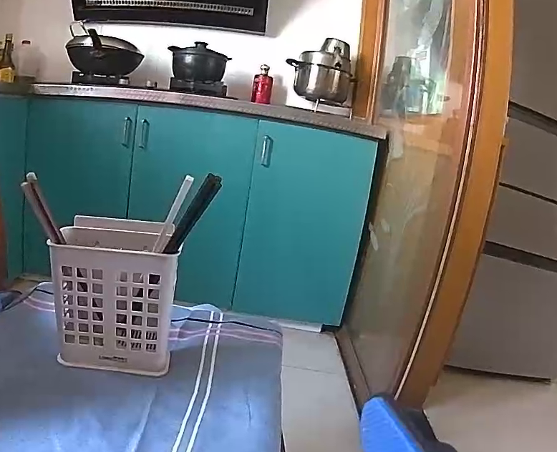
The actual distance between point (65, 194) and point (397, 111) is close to 4.1 ft.
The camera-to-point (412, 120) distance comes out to 4.4 ft.
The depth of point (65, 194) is 5.0 ft.
